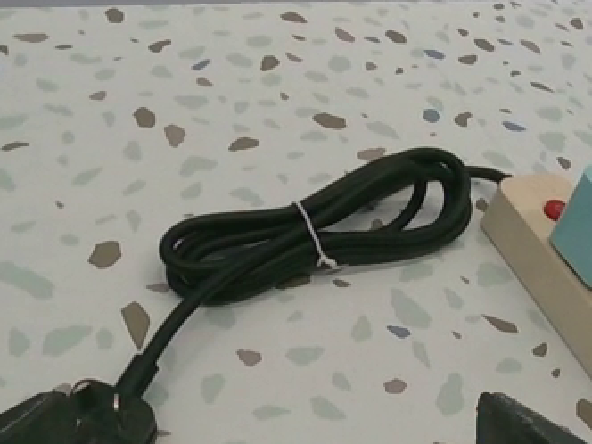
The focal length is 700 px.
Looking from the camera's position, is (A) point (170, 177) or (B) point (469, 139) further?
(B) point (469, 139)

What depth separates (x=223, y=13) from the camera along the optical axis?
0.52m

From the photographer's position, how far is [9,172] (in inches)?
14.54

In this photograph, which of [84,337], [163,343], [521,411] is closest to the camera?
[521,411]

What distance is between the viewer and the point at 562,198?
372 millimetres

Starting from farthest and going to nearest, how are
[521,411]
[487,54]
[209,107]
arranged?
[487,54] > [209,107] > [521,411]

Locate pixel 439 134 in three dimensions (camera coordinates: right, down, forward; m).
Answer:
(0.092, -0.055, 0.451)

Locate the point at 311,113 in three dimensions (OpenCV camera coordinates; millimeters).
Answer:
(10, -68, 447)

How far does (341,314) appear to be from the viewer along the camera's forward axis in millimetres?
329

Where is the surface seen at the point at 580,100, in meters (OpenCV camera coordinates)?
(0.206, -0.087, 0.508)

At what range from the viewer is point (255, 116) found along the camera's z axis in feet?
1.43

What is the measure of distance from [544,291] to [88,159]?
252 mm

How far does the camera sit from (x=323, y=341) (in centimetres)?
31.6

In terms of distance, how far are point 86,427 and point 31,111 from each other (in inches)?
9.00

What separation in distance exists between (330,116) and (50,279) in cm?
20.6

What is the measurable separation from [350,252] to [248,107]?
14.4 cm

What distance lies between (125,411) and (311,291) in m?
0.12

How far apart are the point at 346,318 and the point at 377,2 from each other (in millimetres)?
330

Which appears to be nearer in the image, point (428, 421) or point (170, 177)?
point (428, 421)

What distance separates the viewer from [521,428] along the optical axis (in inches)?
4.57

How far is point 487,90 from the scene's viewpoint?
499mm

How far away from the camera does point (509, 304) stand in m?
0.35

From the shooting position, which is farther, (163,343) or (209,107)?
(209,107)
